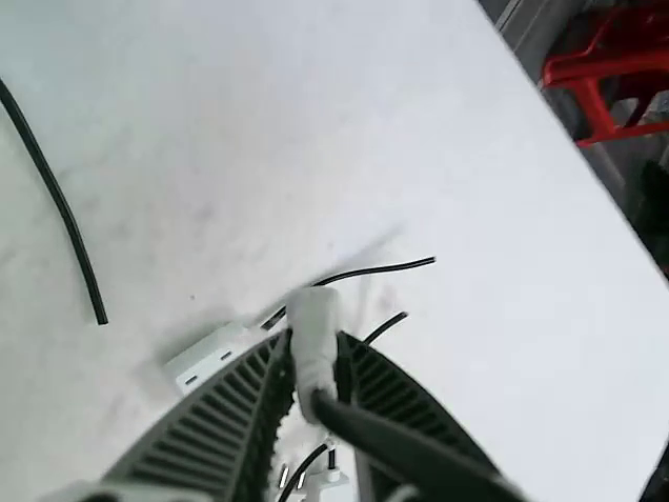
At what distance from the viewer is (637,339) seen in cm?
52.4

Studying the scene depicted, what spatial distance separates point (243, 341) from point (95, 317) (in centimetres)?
8.6

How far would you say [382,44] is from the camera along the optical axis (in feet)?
1.09

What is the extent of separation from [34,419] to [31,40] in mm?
191

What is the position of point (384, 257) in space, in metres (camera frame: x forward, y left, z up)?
(0.347, -0.037, -0.005)

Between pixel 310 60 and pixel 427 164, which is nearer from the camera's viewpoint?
pixel 310 60

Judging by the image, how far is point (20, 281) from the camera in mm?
238

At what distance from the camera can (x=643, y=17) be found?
55.74 inches

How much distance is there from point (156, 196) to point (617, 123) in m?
1.78

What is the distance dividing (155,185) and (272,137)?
3.06 inches

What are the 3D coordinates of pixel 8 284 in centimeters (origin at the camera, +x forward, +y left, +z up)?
(23.5, 16.1, -1.7)

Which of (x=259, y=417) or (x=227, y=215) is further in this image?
(x=227, y=215)

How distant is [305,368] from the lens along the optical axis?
11.1cm

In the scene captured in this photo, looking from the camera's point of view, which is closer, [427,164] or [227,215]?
[227,215]

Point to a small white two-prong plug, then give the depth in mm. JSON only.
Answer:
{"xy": [312, 340], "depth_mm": 116}

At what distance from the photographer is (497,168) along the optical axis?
39.7 centimetres

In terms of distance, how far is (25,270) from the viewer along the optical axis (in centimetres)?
23.8

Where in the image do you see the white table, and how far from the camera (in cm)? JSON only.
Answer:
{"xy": [263, 125], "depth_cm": 29.4}

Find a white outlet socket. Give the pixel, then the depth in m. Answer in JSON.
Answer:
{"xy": [215, 358], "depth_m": 0.291}

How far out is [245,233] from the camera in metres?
0.29

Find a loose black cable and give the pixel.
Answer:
[62,209]
